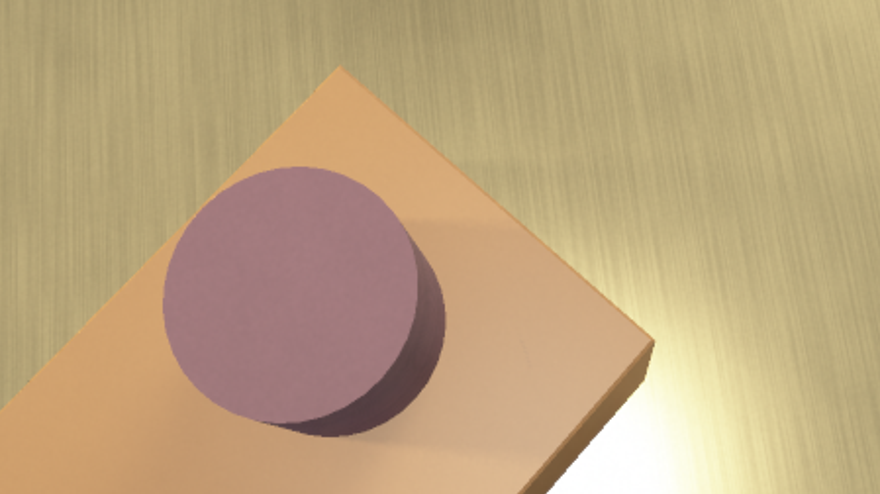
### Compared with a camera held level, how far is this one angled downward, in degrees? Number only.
76

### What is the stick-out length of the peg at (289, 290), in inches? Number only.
1

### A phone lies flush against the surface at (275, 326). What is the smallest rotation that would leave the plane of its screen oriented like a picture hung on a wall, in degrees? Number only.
90

